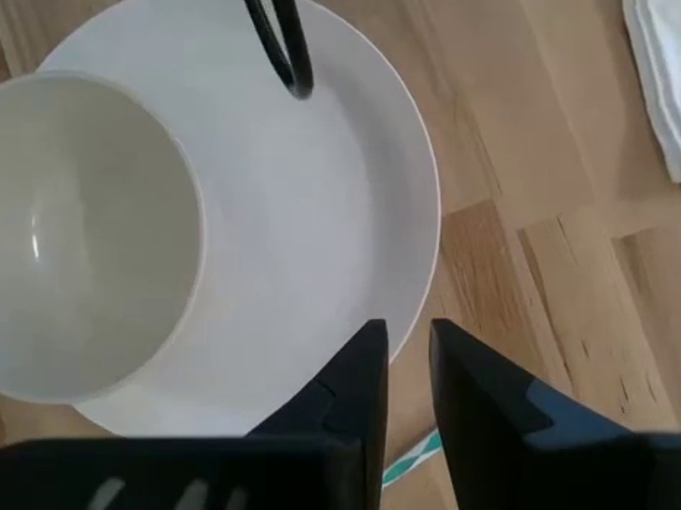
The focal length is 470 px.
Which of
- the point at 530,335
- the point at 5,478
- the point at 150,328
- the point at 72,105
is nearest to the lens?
the point at 5,478

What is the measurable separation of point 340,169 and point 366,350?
0.681 feet

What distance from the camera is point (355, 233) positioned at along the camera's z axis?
28.0cm

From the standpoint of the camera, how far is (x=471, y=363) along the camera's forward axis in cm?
8.0

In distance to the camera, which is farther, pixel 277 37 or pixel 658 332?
pixel 277 37

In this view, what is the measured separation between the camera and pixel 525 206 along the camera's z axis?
10.44 inches

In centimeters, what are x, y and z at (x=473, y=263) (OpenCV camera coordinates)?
(7.6, 0.5, 27.0)

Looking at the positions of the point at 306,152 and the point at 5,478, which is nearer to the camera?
the point at 5,478

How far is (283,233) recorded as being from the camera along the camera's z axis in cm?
28.8

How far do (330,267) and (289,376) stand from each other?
0.069 m

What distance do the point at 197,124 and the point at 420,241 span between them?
15.7cm

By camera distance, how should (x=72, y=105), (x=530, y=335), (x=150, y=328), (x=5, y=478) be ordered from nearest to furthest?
(x=5, y=478)
(x=72, y=105)
(x=530, y=335)
(x=150, y=328)

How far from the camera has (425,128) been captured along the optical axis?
0.828 feet

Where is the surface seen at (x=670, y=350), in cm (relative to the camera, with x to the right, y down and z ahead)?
(18.2, 5.3, 25.1)

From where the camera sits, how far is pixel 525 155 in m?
0.266

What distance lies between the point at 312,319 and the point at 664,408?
0.665ft

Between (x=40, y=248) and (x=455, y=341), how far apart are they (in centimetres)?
28.9

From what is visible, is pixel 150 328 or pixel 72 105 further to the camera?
pixel 150 328

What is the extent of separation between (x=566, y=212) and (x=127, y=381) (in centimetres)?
24.0

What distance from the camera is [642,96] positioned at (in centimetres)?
25.5

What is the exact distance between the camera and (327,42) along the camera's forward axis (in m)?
0.273

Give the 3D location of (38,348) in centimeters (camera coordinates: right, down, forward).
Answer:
(-15.9, 5.0, 25.9)

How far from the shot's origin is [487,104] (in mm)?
270
